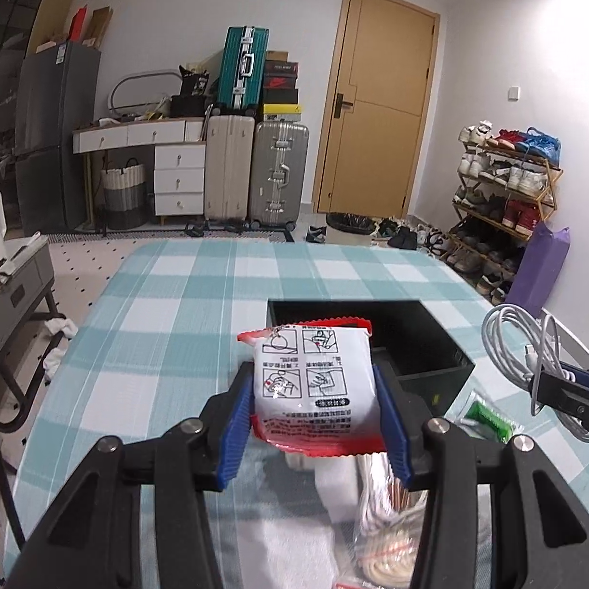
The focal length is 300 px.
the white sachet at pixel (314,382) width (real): 4 cm
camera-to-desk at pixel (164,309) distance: 36 cm
